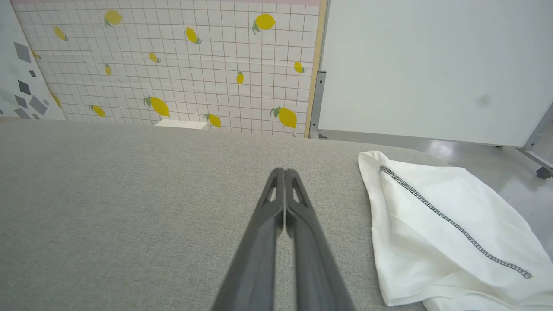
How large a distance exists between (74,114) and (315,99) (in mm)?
1231

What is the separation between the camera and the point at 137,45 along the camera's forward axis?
2.745 ft

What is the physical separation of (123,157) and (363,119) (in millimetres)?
1027

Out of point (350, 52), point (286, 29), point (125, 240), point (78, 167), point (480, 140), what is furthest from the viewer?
point (480, 140)

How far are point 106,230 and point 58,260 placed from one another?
0.150ft

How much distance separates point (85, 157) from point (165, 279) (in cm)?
28.1

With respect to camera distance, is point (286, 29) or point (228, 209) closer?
point (228, 209)

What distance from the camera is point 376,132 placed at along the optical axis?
109.9cm

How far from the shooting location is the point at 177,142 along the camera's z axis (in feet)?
1.274

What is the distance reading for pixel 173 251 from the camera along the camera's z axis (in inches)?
8.16

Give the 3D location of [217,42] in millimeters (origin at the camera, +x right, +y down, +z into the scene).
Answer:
(-224, -430, 799)

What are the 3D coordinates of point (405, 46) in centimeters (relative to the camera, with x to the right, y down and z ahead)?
(54.7, -45.9, 88.1)

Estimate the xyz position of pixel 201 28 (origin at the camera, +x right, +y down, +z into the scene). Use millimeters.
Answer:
(-277, -471, 779)

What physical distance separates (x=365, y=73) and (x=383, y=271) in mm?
950

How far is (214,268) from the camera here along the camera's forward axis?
0.638ft

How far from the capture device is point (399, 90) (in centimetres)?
97.9

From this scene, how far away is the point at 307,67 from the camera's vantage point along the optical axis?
811mm

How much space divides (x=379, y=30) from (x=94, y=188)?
105.1cm

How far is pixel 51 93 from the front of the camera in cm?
100.4

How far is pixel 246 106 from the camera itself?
36.47 inches

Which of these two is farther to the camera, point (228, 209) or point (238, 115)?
point (238, 115)

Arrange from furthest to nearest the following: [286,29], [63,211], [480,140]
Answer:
[480,140] > [286,29] > [63,211]

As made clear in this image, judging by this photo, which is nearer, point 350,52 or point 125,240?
point 125,240
